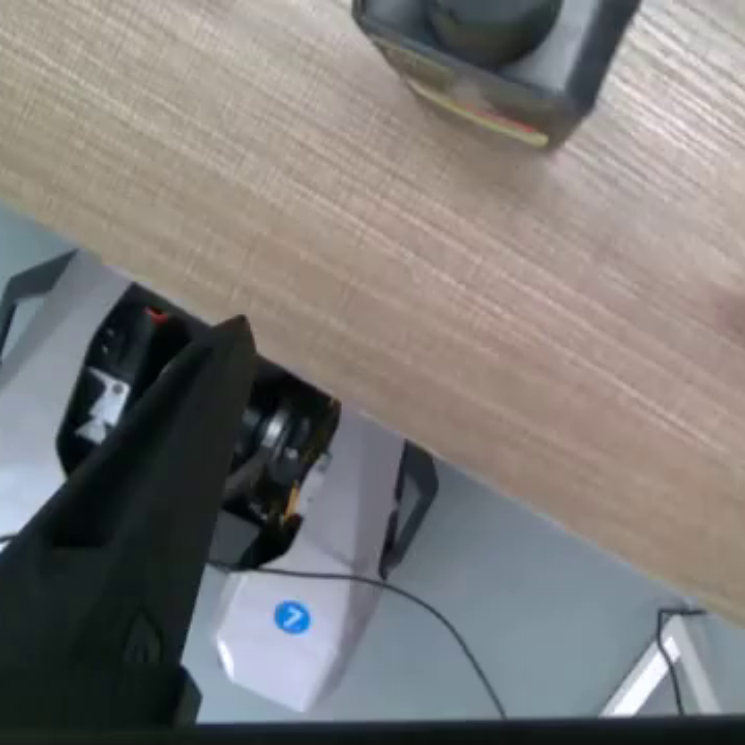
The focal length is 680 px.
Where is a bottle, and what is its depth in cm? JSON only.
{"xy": [487, 50], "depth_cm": 15.4}
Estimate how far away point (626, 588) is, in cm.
115.1
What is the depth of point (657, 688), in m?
1.17
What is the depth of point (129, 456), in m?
0.08
